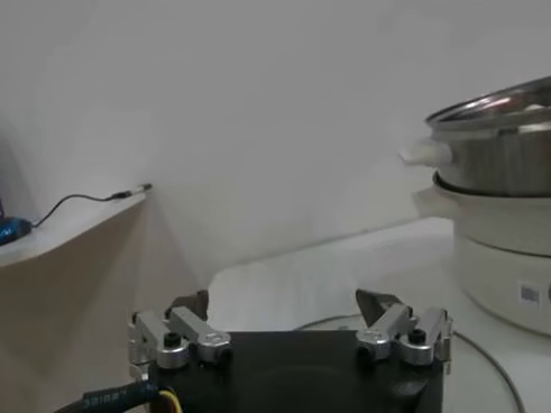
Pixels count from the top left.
**Question:** Seen from the camera, which is farther off, point (66, 370) or point (273, 182)?
**Answer:** point (66, 370)

**Question:** How far is point (120, 168) located from point (254, 204)? (Unit: cm) Leave out the unit.
**Answer:** 29.3

**Question:** Does point (254, 204) sit beyond the 200 cm mark from the camera? Write 1 for yes and 0 for no.
**Answer:** 0

**Question:** What's the depth of point (149, 211) in this frame? (Unit: cm) Leave out the unit.
**Answer:** 78.4

